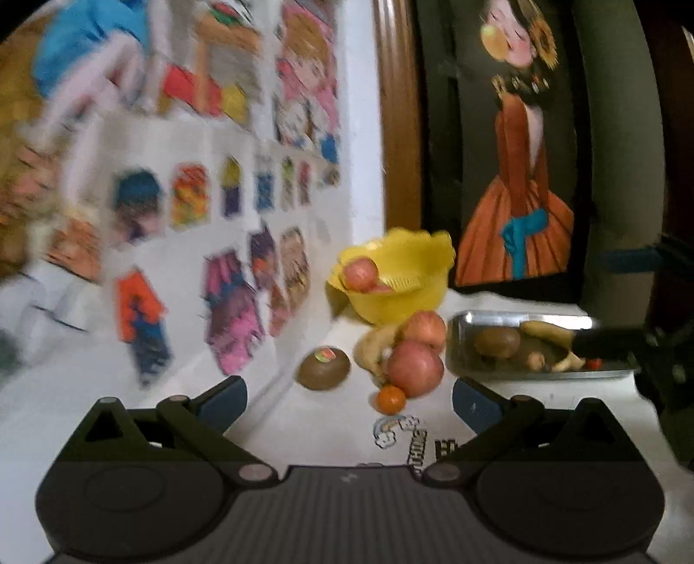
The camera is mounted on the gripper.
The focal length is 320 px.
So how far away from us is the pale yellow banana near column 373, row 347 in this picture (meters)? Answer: 0.432 meters.
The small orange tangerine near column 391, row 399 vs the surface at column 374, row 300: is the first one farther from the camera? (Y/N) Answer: N.
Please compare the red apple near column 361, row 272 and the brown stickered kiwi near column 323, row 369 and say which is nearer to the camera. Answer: The brown stickered kiwi.
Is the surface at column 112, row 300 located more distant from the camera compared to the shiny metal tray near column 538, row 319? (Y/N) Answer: N.
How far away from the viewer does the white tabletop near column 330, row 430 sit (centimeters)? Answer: 31.6 centimeters.
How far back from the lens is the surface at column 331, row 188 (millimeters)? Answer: 525 millimeters.
